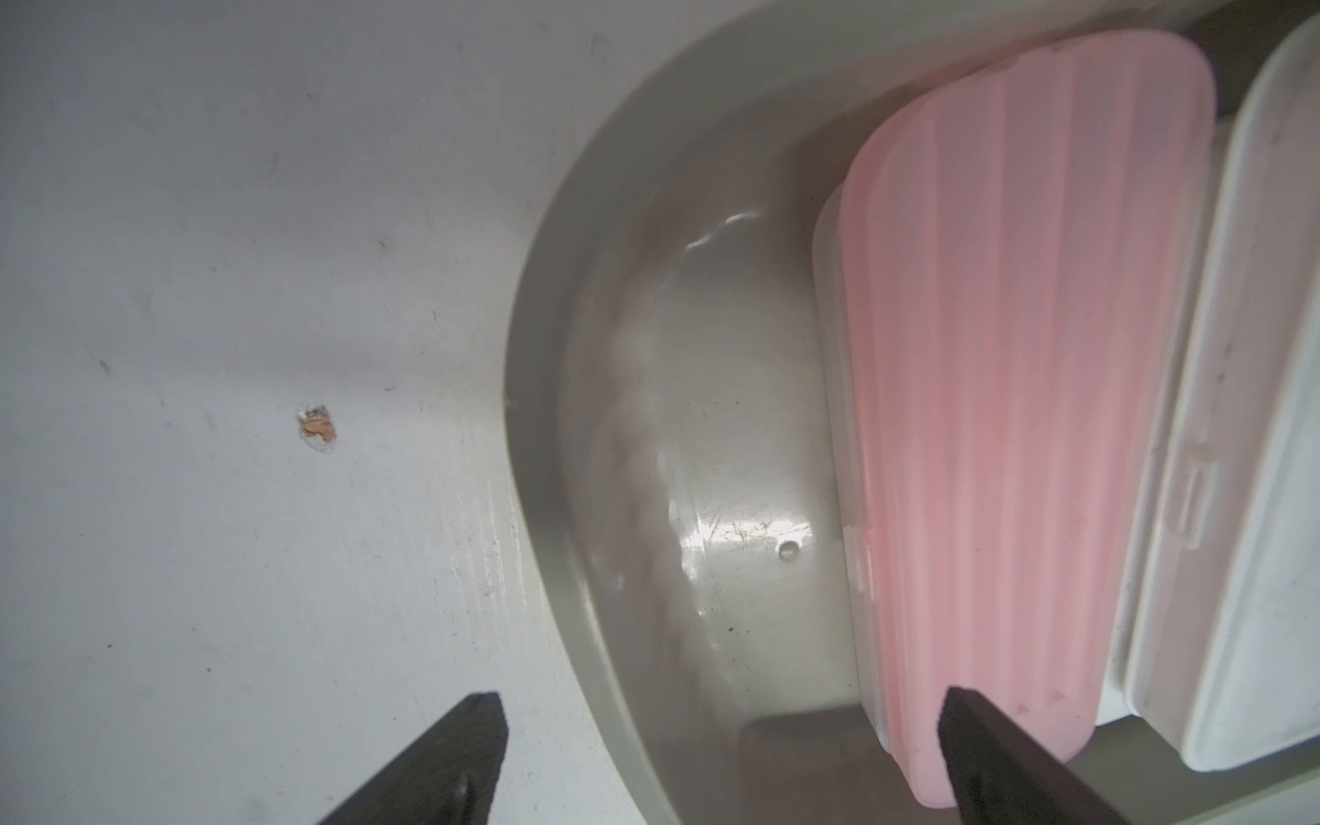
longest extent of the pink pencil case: 207 millimeters
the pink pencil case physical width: 91 millimeters
